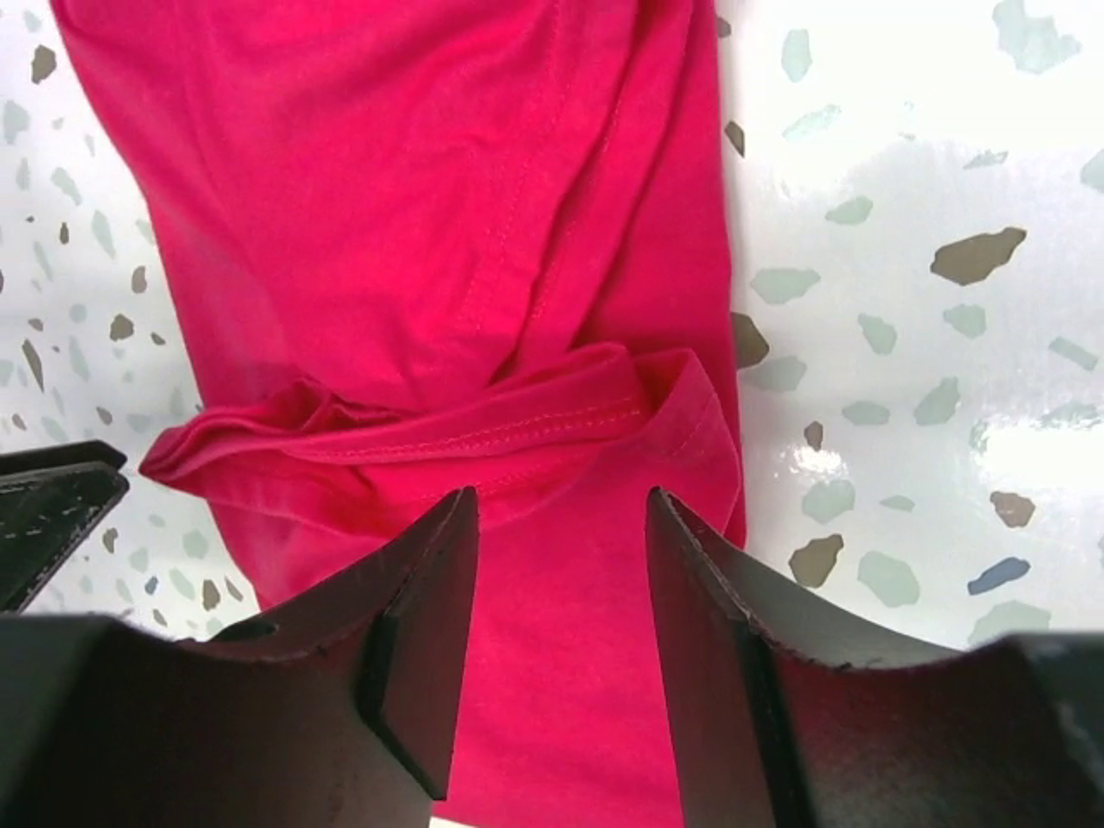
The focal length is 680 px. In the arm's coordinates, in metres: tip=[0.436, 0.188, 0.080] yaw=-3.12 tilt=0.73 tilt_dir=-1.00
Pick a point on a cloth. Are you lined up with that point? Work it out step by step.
Cloth: at (439, 214)
Going straight down, the gripper lands at: (627, 452)
Error right in the image: about -0.066 m
Error up in the image: about 0.064 m
Image right, in the arm's axes = (cos(yaw), sin(yaw)) = (cos(-3.12), sin(-3.12)) = (-1.000, -0.022)
Image up, in the arm's axes = (-sin(yaw), cos(yaw)) = (0.022, -1.000)
Move = error right * image right + error up * image up = -0.066 * (-1.000, -0.022) + 0.064 * (0.022, -1.000) = (0.067, -0.063) m
Goal = tip + move = (0.436, 0.188) + (0.067, -0.063) = (0.503, 0.125) m
Distance to move = sqrt(0.067^2 + (-0.063)^2) = 0.092 m
Lined up (within 0.02 m)? 0.092 >= 0.02, so no
